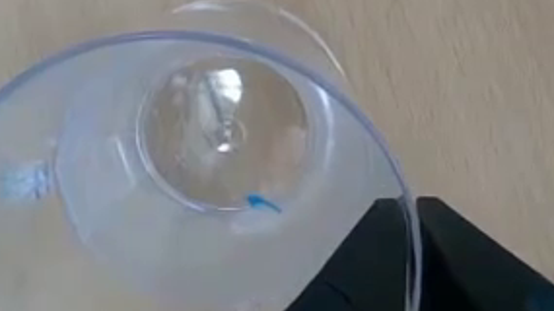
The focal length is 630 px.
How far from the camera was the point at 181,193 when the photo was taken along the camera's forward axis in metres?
0.174

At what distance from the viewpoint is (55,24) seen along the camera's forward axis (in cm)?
17.0

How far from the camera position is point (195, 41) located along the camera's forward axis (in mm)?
166

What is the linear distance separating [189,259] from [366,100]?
6.5cm

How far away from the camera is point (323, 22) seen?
0.173 m

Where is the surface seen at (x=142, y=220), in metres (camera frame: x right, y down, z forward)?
(-0.034, 0.017, 0.171)

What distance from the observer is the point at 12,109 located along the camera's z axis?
0.158m

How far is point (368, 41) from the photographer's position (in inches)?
6.87

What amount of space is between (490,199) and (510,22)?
5.3 centimetres

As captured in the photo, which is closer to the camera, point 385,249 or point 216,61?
point 385,249

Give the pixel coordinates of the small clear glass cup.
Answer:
[177,164]

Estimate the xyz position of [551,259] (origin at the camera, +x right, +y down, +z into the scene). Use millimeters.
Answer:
(85, 33, 189)

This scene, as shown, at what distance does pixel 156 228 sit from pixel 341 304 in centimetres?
11.0

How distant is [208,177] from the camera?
0.569 ft

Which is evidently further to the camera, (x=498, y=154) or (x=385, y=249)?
(x=498, y=154)

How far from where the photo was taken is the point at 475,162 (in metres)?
0.182

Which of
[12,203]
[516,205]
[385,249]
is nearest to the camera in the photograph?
[385,249]

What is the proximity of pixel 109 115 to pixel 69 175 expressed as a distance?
18 millimetres
